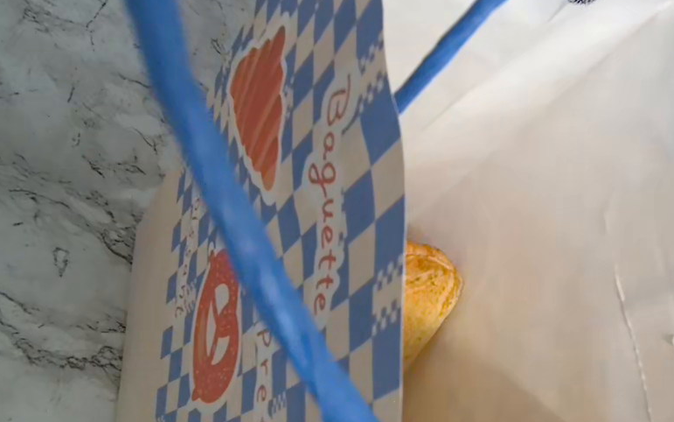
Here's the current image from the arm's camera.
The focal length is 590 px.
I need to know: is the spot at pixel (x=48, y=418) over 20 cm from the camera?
yes
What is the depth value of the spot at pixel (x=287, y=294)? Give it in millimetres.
about 80 mm
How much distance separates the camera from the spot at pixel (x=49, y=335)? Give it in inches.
about 12.5 in
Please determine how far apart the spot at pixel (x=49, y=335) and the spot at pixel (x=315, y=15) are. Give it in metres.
about 0.253 m
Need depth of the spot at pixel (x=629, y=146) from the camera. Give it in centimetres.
about 21.5 cm
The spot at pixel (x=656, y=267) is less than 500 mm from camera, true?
yes
